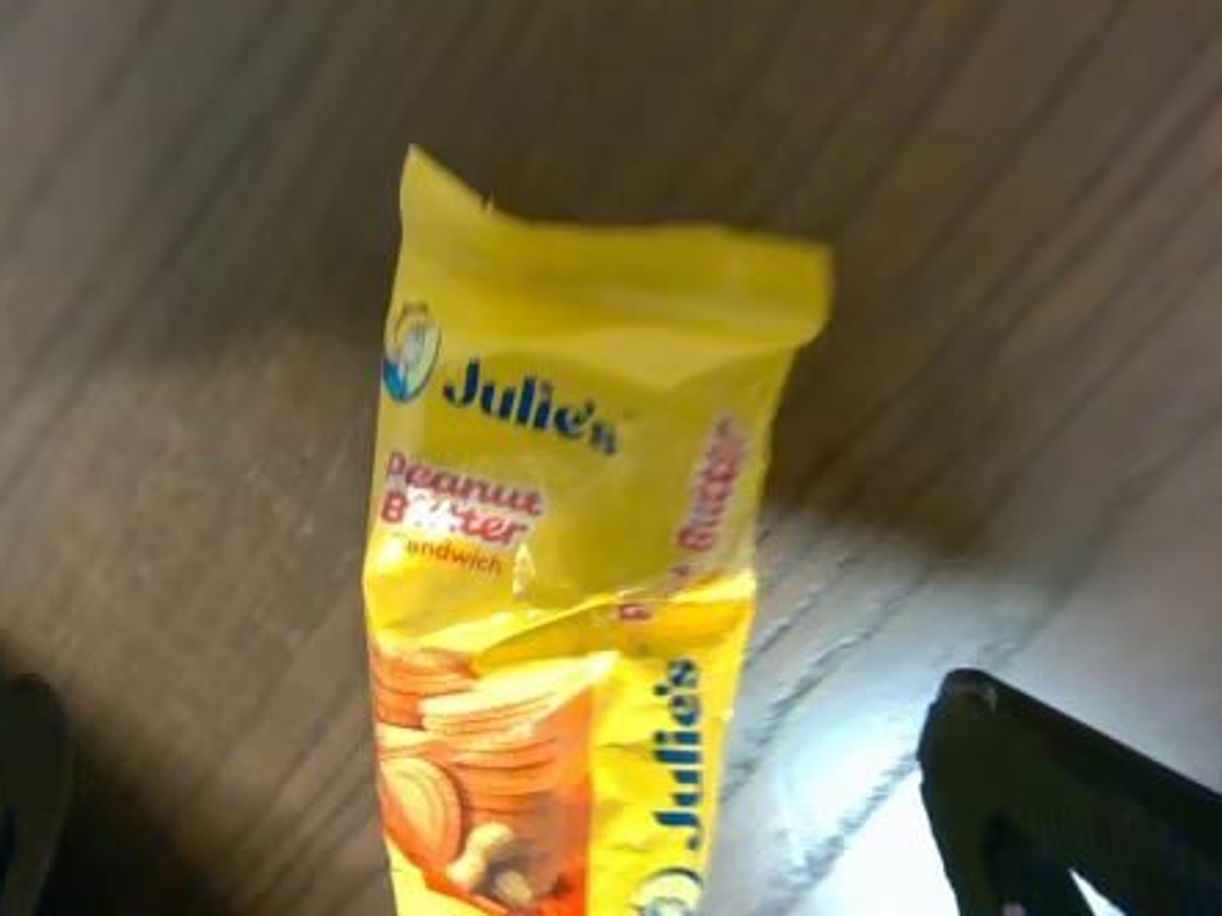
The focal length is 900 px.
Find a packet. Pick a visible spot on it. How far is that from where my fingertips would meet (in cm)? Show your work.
Where the fingertips would meet: pixel (480, 744), depth ≈ 9.5 cm
Packet: pixel (591, 346), depth ≈ 10.7 cm
Ahead = object depth - fingertip depth = 10.7 - 9.5 = 1.2 cm
Right of the fingertips ≈ 1.3 cm
Down from the fingertips ≈ -4.3 cm
Distance = √(ahead² + right² + down²) = √(1.2² + 1.3² + (-4.3)²) = 4.6 cm
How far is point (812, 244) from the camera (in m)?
0.123
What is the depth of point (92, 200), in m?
0.156
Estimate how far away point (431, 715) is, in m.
0.123
